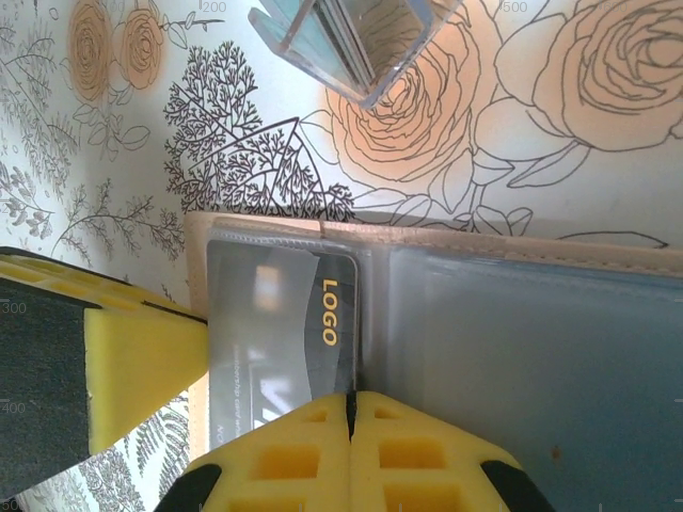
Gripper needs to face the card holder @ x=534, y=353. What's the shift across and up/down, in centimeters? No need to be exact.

Roughly 3 centimetres to the right and 2 centimetres up.

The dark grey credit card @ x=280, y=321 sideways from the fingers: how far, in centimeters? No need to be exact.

2 centimetres to the left to line up with the dark grey credit card @ x=280, y=321.

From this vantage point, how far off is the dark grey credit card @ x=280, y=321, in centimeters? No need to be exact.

11 centimetres.

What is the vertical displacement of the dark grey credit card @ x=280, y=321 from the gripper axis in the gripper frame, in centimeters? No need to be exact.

Target offset 1 centimetre up.

